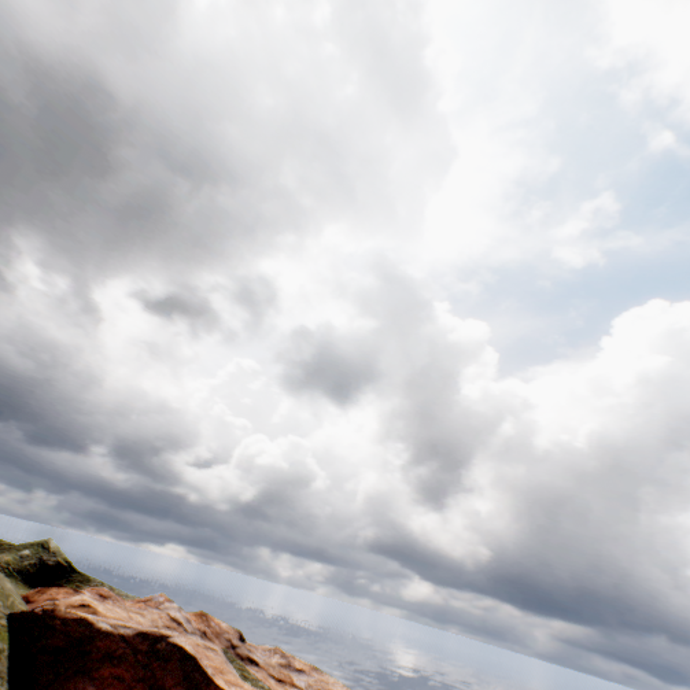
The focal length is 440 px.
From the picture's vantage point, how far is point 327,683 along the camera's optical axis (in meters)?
44.0

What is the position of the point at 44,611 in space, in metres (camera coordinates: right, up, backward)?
(-18.17, -16.19, -24.03)

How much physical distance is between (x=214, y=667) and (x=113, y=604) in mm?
9496

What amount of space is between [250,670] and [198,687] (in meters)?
18.2

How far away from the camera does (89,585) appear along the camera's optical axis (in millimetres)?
40242

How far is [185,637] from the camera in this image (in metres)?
33.4

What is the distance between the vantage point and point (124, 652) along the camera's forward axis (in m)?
23.8

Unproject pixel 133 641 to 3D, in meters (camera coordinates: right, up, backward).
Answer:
(-12.96, -18.23, -24.50)

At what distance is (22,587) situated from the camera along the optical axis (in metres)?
35.6

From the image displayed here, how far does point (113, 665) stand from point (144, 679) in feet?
6.55

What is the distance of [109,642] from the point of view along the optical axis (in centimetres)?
2395

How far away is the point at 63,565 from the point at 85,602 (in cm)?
1970

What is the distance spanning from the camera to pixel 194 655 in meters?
24.9

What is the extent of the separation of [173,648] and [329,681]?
29.4 meters

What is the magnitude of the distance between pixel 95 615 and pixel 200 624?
1474cm

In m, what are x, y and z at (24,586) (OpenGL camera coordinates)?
(-28.93, -21.92, -35.89)

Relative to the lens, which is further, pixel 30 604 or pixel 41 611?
pixel 30 604

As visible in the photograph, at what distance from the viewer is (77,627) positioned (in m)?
23.8

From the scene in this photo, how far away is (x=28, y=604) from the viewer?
1065 inches
